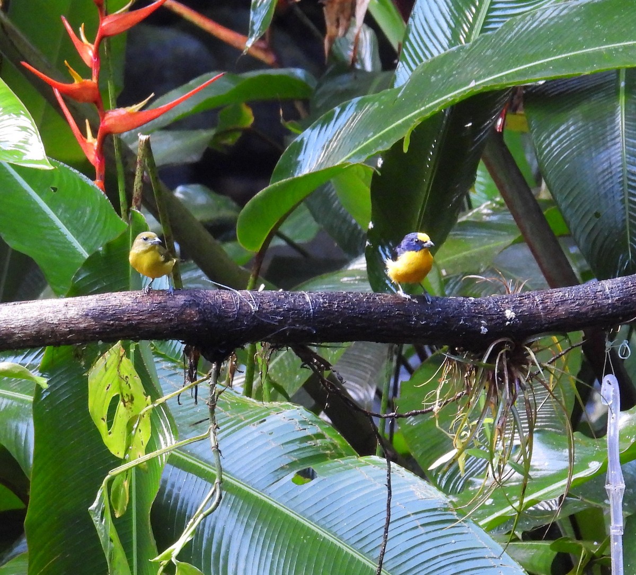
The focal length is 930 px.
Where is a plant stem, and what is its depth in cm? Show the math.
Pixel: (159, 204)
Edge pixels: (143, 134), (180, 289)
Apparent span = √((180 - 143)² + (289 - 134)²) = 159 px
Actual span ≈ 21.0 cm
Distance from the camera = focal length · actual span / apparent span = 930 · 21.0 / 159 = 122.8 cm
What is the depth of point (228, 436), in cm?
143.8
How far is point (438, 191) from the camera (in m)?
1.550
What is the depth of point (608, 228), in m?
1.528
